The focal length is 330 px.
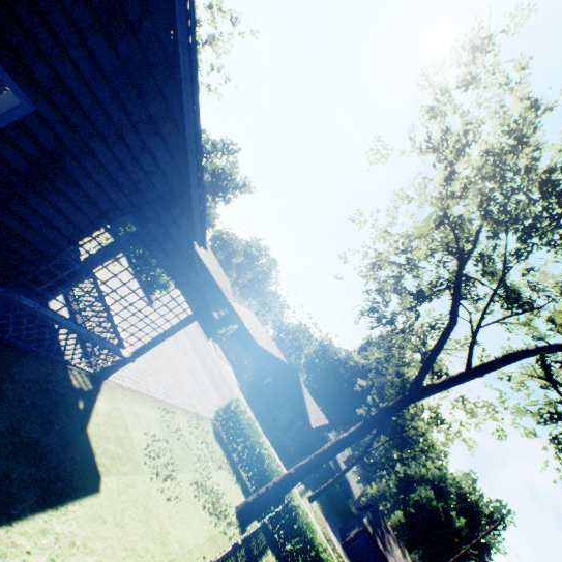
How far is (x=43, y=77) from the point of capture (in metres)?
4.14

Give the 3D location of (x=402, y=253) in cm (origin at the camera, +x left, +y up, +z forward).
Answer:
(-564, 125, 1582)

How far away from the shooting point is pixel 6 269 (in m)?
5.50

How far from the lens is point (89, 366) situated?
9.05 metres

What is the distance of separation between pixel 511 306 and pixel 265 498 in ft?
45.3

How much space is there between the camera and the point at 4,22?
366 centimetres

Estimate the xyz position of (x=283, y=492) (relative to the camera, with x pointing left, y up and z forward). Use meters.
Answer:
(-0.06, -8.37, 12.65)

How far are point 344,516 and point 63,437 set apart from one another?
61.9 meters

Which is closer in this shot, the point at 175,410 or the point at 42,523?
the point at 42,523

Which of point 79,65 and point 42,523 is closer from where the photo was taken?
point 79,65

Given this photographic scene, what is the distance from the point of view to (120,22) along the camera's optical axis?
423 cm

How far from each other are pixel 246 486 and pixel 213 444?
3004mm

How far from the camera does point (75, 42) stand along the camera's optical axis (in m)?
4.10

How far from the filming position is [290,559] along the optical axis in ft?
46.8

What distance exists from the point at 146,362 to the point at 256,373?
110 ft

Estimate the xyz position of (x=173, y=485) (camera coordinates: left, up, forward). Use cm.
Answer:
(316, -601, 926)

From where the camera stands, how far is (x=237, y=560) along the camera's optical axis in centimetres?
1008

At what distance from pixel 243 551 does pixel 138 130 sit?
13068 mm

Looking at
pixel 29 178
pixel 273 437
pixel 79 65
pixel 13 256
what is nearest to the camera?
pixel 79 65

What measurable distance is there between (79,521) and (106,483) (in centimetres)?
124

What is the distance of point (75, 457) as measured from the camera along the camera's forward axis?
6.33 meters

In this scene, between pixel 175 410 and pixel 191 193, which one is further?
pixel 175 410

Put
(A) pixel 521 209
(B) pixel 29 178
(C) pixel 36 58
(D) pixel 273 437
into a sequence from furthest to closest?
1. (D) pixel 273 437
2. (A) pixel 521 209
3. (B) pixel 29 178
4. (C) pixel 36 58
